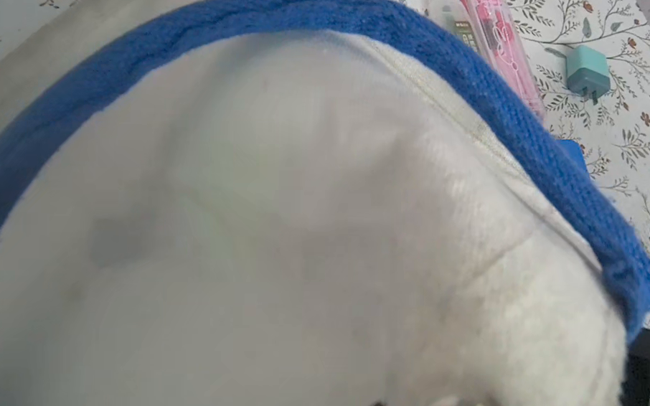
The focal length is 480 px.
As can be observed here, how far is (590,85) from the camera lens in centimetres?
46.1

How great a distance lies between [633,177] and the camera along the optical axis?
1.525 feet

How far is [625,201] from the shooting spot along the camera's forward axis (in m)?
0.453

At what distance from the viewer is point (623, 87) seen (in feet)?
1.643

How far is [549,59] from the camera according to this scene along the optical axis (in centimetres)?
47.9

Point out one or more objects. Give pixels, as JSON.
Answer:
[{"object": "cloth", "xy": [198, 253]}]

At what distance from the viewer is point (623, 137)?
1.566ft
